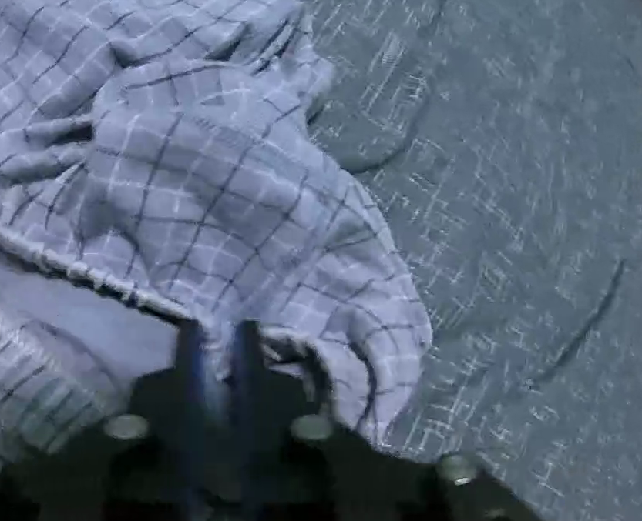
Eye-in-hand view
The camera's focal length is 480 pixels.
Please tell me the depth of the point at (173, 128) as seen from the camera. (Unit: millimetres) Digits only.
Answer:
124
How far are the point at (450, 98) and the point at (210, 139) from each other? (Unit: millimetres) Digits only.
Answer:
150
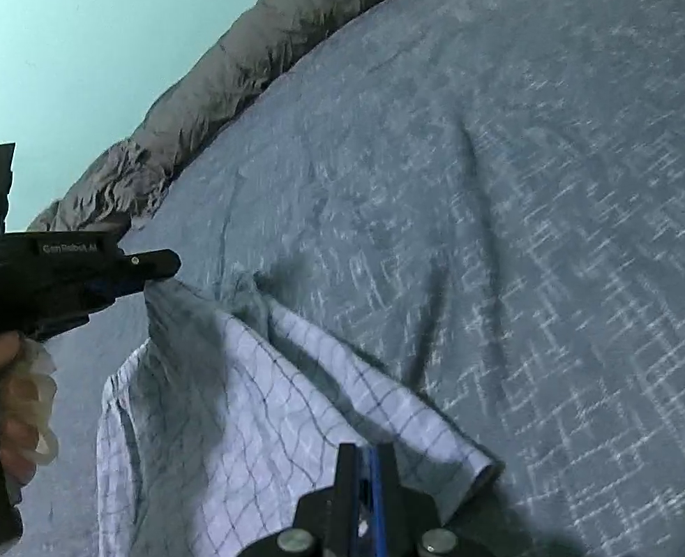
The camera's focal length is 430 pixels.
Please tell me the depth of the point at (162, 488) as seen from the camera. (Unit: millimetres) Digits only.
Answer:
216
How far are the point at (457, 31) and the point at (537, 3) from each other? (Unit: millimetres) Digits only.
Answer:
94
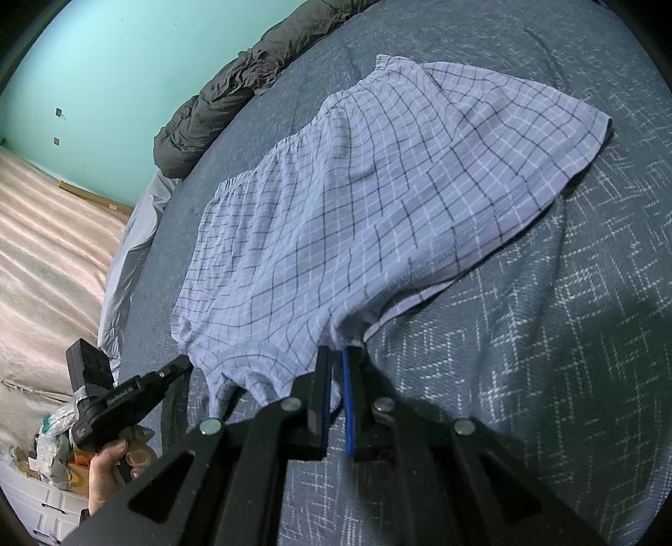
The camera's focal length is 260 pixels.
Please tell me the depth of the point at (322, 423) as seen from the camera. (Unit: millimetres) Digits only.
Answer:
75
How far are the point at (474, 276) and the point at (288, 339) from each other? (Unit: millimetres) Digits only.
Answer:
103
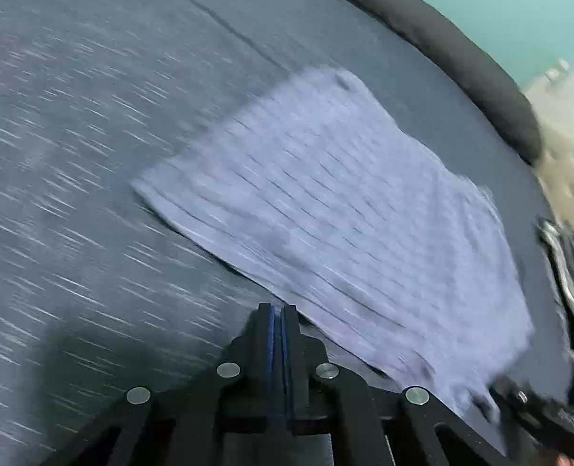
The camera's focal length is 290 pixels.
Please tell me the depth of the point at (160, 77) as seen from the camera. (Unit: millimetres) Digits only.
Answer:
144
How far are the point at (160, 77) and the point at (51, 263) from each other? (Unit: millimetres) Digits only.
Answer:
120
